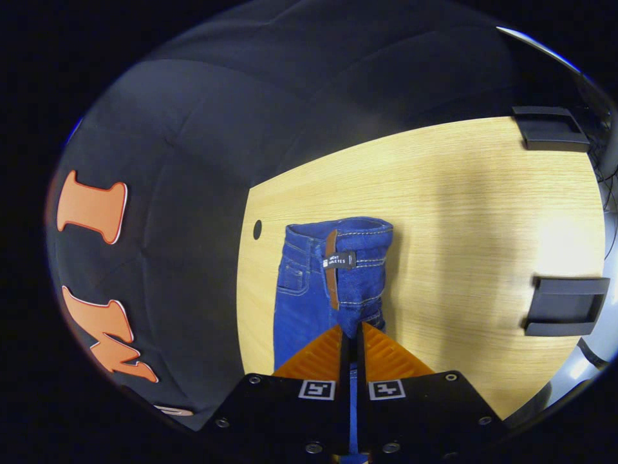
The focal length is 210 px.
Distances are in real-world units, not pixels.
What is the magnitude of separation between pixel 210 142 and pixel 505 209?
0.694 m

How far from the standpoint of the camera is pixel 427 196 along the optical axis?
19.0cm

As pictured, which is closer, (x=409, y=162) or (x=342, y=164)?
(x=409, y=162)

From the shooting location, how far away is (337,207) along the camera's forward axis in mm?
303

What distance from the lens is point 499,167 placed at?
4.94 inches

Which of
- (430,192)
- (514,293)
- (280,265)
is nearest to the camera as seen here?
(514,293)

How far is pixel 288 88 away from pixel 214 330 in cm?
89.0

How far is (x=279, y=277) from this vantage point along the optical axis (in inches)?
14.78

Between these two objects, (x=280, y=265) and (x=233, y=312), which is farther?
(x=233, y=312)

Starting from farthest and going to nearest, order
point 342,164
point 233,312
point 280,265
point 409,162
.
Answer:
point 233,312, point 280,265, point 342,164, point 409,162

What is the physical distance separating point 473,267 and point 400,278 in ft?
0.265

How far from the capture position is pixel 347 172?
0.983 feet

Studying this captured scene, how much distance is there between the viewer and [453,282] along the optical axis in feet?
0.495

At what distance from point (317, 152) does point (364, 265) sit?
64.9 cm

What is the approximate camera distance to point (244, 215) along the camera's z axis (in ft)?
2.189

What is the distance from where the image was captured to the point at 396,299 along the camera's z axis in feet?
0.647

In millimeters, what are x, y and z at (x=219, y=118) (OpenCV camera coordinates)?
(-298, -391, 508)

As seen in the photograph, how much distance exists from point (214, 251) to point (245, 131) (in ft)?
1.407

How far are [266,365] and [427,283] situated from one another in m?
0.495

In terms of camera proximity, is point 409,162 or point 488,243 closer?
point 488,243

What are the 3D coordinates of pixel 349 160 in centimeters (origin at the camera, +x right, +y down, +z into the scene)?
(5.9, -12.9, 30.2)

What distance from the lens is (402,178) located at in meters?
0.219

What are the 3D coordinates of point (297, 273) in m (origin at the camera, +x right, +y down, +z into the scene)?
(-0.020, 0.076, 0.328)
